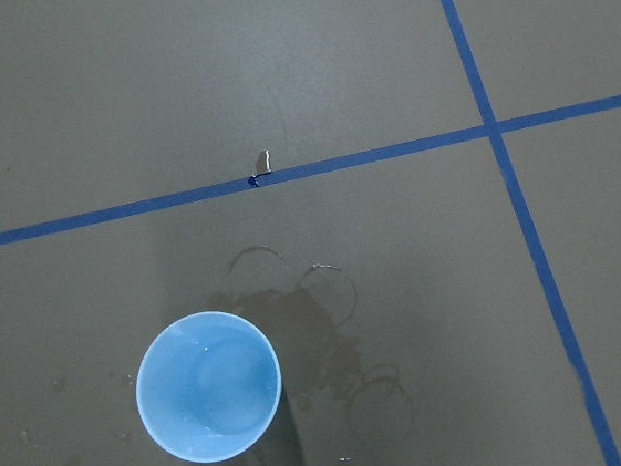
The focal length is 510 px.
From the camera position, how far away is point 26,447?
350 millimetres

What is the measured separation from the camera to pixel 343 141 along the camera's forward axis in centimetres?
39.8

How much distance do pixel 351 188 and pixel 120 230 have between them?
17.8 cm

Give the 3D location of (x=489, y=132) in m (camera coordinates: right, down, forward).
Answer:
(0.139, -0.078, 0.392)

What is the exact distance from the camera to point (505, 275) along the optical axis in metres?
0.360

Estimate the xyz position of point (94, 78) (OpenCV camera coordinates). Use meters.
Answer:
(-0.180, -0.129, 0.430)

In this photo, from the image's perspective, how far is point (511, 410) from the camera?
335 millimetres

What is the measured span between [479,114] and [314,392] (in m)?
0.245

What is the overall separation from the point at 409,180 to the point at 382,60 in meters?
0.108

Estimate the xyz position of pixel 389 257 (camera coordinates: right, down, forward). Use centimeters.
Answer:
(5.7, 1.8, 37.0)

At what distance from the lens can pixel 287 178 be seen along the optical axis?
15.46 inches

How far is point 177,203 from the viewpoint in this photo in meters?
0.393

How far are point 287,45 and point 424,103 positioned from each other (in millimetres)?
124

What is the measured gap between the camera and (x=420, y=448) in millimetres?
332

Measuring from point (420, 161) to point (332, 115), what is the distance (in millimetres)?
78

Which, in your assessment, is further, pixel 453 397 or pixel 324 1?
pixel 324 1

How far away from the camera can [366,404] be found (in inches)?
13.48

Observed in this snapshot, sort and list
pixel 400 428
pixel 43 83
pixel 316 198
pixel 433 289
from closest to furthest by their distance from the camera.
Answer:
pixel 400 428, pixel 433 289, pixel 316 198, pixel 43 83

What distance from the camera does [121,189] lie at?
0.399 m

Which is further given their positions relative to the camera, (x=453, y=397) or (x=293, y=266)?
(x=293, y=266)

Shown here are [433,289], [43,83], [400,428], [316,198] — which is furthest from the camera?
[43,83]

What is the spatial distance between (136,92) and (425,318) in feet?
0.957

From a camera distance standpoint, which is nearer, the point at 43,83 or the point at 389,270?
the point at 389,270
